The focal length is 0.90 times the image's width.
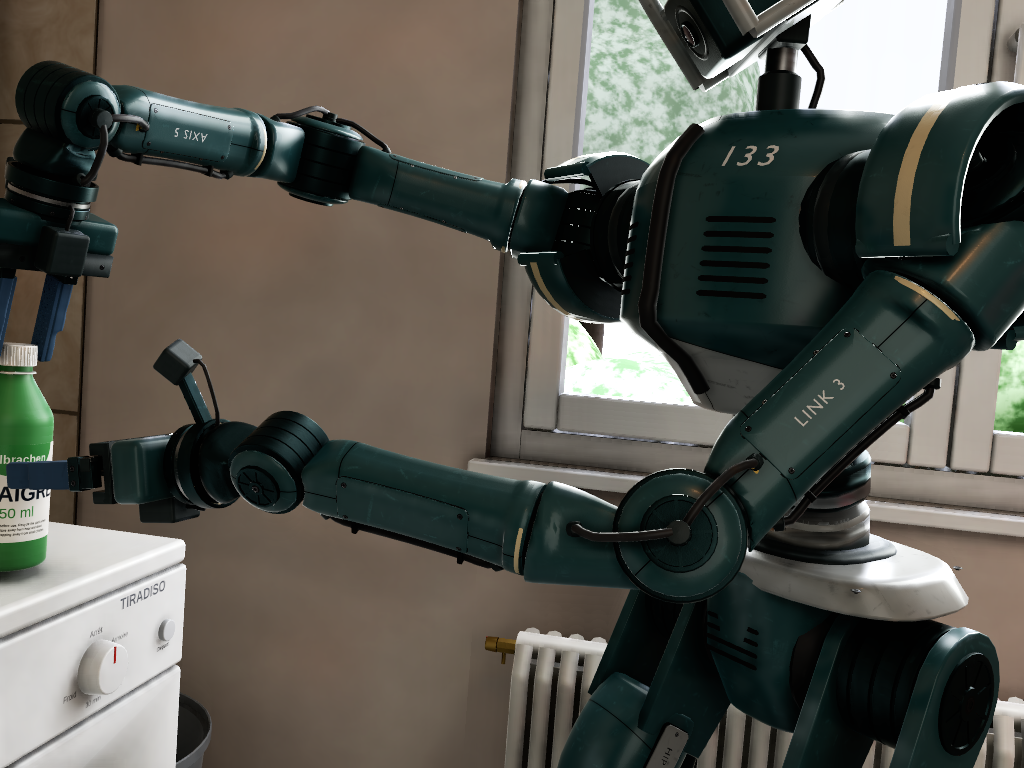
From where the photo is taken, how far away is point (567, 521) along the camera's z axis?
61.9cm

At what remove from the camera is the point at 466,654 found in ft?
4.982

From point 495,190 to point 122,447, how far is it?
47.6 cm

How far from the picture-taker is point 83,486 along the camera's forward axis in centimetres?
69.6

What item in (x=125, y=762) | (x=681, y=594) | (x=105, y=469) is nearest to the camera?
(x=681, y=594)

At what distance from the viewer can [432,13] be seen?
147.8 centimetres

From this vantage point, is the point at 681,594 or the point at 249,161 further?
the point at 249,161

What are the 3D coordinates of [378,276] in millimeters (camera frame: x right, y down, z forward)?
(-218, -176, 1519)

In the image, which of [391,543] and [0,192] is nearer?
[391,543]

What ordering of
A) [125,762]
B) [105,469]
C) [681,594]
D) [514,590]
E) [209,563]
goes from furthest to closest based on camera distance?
[209,563] > [514,590] > [125,762] > [105,469] > [681,594]

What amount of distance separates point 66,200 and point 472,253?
78.9 centimetres

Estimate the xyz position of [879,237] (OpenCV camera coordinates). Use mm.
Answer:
(244, -97, 616)

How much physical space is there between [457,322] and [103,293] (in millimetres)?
645

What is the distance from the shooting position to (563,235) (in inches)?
38.77

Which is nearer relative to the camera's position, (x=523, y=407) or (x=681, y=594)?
(x=681, y=594)

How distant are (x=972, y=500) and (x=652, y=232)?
2.887 ft

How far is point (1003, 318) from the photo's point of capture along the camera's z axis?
596 mm

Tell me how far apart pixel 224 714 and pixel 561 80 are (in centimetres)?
121.1

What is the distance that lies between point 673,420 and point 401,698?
0.646 m

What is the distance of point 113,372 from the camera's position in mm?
1631

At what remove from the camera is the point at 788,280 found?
28.21 inches

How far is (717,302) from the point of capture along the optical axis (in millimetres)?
737

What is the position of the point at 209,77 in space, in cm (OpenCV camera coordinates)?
(-50.9, -51.6, 156.5)
